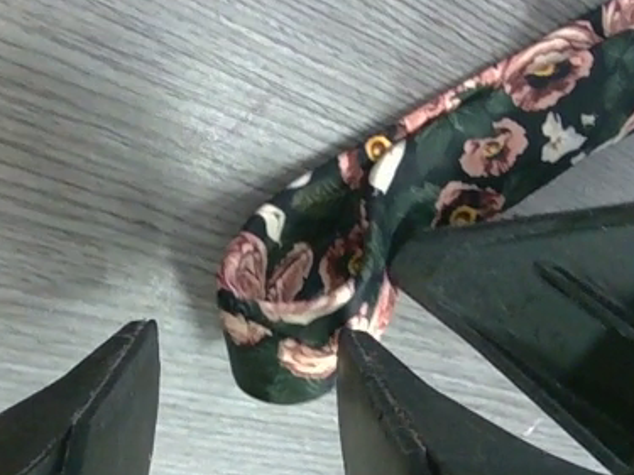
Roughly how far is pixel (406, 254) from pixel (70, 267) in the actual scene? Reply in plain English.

About 7.7cm apart.

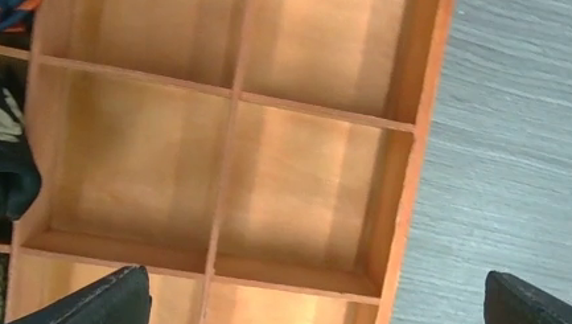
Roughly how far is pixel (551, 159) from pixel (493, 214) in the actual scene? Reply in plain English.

About 4.6cm apart.

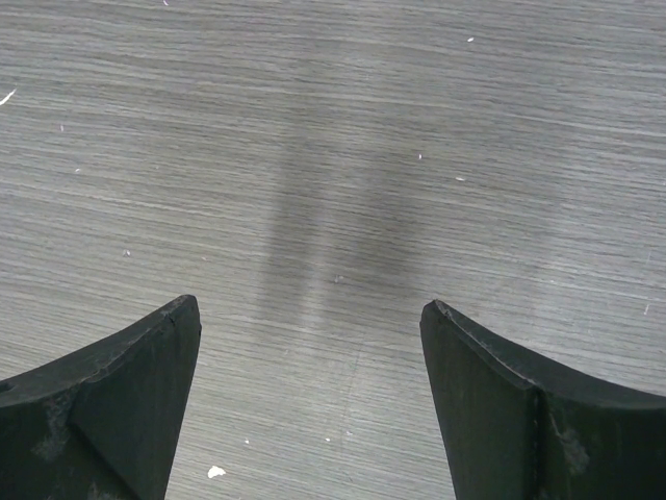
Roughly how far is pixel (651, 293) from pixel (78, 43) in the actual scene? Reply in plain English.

About 31.4cm apart.

